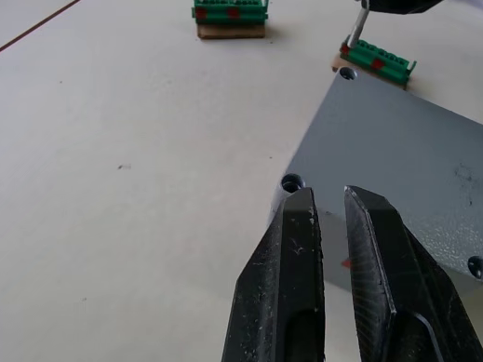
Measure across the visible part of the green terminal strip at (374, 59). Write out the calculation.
Actual span ≈ 4.8 cm
Edge pixels: (342, 46), (410, 74)
Apparent span = sqrt((410 - 342)^2 + (74 - 46)^2) = 74 px
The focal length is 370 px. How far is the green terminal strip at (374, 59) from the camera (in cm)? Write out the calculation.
Depth = focal length * actual span / apparent span = 370 * 4.8 / 74 = 24.0 cm
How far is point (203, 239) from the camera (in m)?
0.166
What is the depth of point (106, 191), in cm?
17.0
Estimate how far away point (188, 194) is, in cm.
17.6
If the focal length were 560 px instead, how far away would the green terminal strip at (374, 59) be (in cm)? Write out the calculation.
Depth = focal length * actual span / apparent span = 560 * 4.8 / 74 = 36.3 cm
